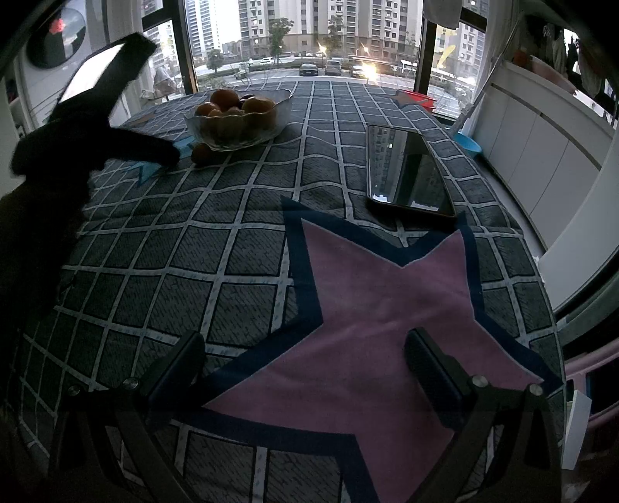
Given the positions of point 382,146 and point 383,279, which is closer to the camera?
point 383,279

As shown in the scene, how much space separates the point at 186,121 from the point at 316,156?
153 millimetres

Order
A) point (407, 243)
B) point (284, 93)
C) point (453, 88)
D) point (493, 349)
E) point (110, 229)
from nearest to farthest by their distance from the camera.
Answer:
point (493, 349) < point (407, 243) < point (110, 229) < point (284, 93) < point (453, 88)

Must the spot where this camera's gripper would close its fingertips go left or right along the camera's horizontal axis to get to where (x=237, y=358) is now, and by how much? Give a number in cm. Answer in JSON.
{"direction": "left", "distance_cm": 3.4}

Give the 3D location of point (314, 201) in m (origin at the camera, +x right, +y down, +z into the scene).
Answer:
(0.008, -0.046, 0.171)

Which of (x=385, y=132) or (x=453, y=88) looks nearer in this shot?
(x=385, y=132)

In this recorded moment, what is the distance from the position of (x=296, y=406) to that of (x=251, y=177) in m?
0.175

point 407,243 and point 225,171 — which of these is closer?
point 407,243

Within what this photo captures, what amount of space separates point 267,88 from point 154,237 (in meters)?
0.462

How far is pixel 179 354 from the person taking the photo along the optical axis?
0.273 ft

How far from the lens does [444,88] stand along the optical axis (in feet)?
4.040

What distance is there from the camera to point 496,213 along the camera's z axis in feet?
0.523

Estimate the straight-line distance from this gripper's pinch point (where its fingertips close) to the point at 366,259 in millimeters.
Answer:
54

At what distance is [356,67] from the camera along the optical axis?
1.392 m

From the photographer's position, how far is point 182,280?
13.5 centimetres

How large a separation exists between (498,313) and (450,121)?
2.018 meters

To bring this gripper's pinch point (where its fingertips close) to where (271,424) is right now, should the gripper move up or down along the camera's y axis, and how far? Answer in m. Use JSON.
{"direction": "down", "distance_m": 0.036}

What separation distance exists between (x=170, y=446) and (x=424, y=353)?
12.8 cm

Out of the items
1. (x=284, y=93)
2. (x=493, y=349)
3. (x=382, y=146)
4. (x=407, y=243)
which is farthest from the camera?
(x=284, y=93)

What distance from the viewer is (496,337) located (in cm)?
10.2

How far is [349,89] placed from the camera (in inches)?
15.91

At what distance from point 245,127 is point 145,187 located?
0.404 ft

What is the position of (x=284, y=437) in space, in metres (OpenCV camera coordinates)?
(-0.009, 0.077, 0.085)

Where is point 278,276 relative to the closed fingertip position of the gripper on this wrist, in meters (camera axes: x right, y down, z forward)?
(-0.015, -0.029, 0.006)

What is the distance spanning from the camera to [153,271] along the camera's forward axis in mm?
139

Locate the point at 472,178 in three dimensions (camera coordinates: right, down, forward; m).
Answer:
(0.177, -0.089, 0.191)

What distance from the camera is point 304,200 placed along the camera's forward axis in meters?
0.174
